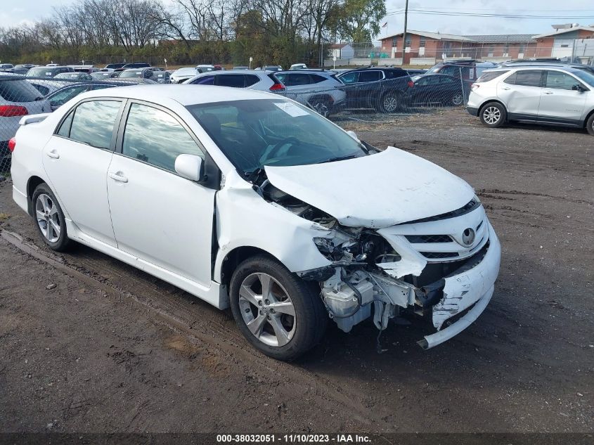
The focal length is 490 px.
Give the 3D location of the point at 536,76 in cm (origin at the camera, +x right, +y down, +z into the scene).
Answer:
(665, -406, 1373)

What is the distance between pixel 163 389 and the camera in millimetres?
3246

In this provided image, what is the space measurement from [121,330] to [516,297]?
11.2ft

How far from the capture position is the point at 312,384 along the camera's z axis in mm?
3287

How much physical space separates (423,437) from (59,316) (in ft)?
9.95

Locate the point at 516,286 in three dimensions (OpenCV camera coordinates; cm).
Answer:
(208, 61, 468)

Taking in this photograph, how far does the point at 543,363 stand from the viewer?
3525mm

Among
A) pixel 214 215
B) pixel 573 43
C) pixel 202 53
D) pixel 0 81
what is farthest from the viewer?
pixel 202 53

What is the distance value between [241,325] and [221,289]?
31cm

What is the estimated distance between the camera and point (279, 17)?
164 feet

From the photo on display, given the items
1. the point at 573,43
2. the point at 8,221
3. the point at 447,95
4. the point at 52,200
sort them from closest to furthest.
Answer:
the point at 52,200
the point at 8,221
the point at 447,95
the point at 573,43

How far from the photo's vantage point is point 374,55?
60562 millimetres

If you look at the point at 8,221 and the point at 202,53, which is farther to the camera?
the point at 202,53

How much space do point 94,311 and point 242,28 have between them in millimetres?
50091

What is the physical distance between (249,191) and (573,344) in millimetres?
2695

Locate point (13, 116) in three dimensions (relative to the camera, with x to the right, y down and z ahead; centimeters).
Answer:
(-525, -197, 916)

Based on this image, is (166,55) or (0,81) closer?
(0,81)

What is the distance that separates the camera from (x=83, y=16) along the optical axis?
2763 inches

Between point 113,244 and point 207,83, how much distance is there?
11428 millimetres

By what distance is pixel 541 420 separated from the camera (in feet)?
9.74

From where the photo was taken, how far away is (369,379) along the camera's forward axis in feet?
11.0

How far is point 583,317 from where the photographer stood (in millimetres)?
4141

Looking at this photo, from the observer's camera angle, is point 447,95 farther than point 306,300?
Yes
